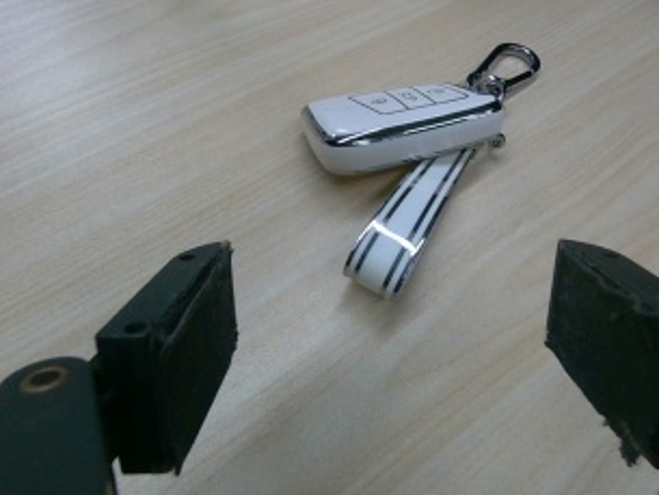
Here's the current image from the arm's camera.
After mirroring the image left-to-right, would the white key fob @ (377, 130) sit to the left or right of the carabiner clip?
right
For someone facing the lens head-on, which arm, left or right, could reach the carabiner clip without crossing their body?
left
